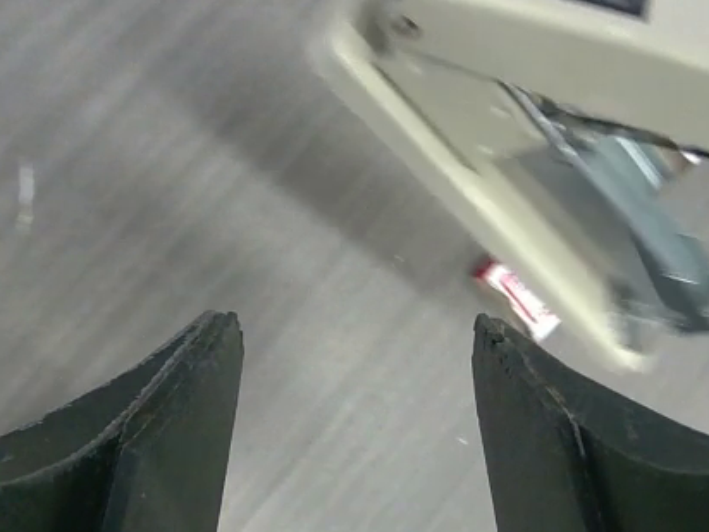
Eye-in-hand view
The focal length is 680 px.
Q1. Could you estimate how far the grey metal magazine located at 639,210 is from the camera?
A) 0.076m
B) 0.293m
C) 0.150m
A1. C)

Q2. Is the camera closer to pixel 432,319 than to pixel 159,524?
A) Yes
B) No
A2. B)

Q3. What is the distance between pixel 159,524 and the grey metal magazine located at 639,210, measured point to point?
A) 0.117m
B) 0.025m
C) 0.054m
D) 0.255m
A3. A)

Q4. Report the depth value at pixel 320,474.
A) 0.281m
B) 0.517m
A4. A)

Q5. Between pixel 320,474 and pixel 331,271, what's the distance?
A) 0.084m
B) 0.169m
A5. A)

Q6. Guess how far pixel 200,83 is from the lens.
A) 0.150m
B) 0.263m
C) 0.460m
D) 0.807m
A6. B)

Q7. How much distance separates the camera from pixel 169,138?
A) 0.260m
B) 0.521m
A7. A)

